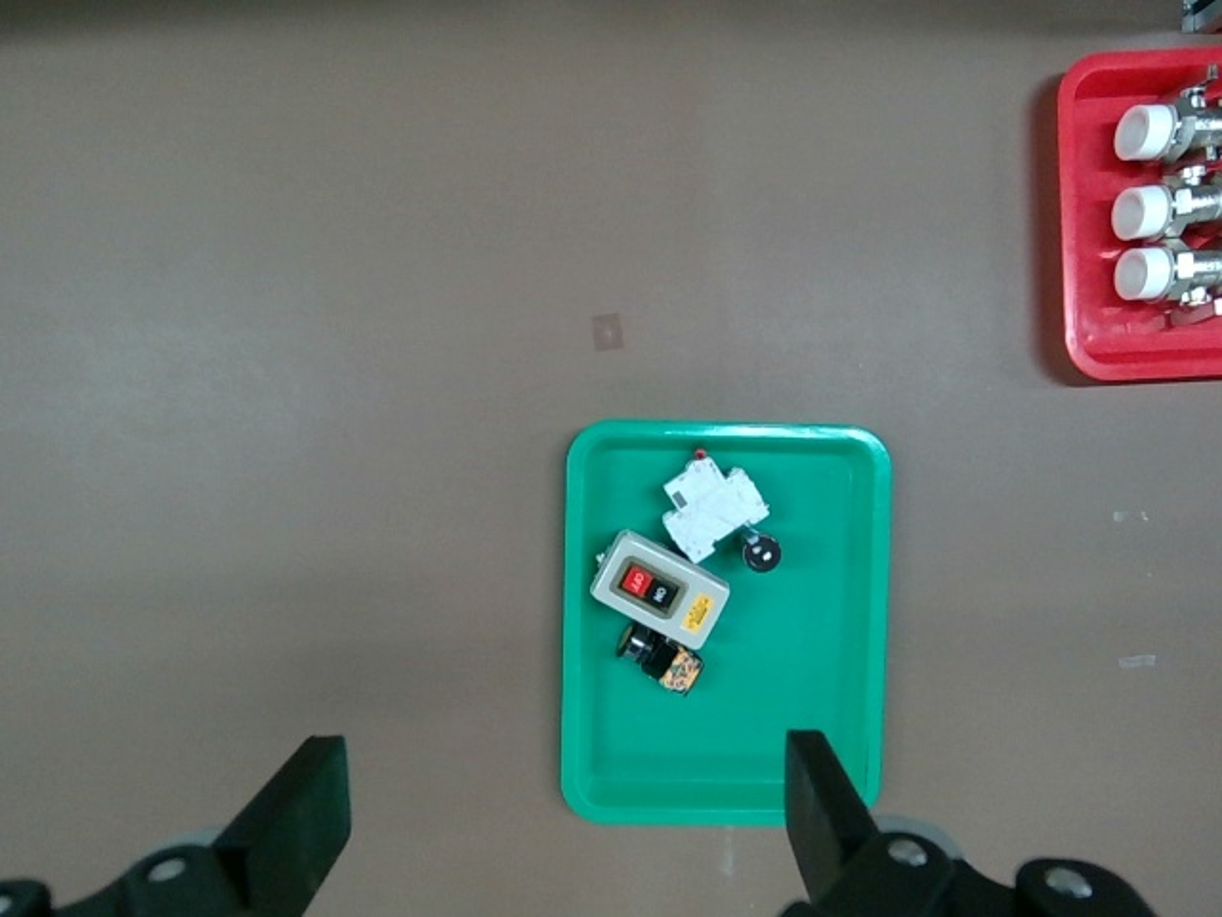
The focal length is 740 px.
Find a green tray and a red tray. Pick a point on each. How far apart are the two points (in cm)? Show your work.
Green tray: at (795, 650), depth ≈ 62.6 cm
Red tray: at (1121, 342), depth ≈ 61.6 cm
Offset across the image ≈ 37.6 cm
Depth offset = 62.6 − 61.6 = 1.0 cm
Straight-line distance = √(offset across the image² + depth offset²) = √(37.6² + 1.0²) = 37.6 cm
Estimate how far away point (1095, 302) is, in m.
0.614
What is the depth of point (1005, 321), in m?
0.617
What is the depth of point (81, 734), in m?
0.622
